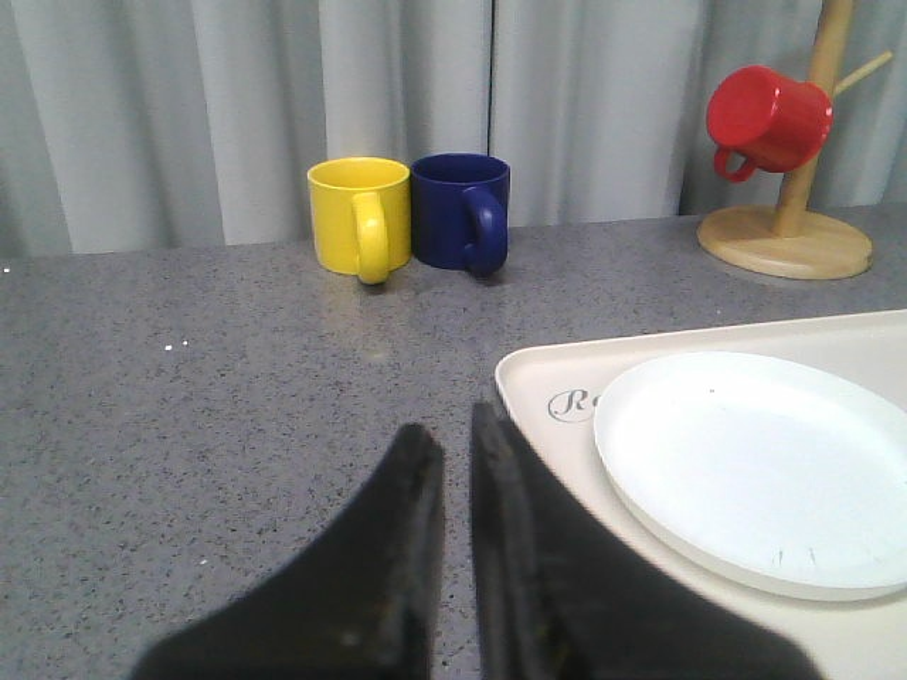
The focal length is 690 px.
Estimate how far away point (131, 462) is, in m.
0.395
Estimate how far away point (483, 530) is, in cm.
10.1
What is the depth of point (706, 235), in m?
0.652
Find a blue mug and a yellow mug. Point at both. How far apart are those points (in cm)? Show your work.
Blue mug: at (461, 190), depth ≈ 57.3 cm
Yellow mug: at (360, 194), depth ≈ 56.6 cm
Offset across the image ≈ 8.2 cm
Depth offset = 57.3 - 56.6 = 0.7 cm
Distance = sqrt(offset across the image^2 + depth offset^2) = sqrt(8.2^2 + 0.7^2) = 8.2 cm
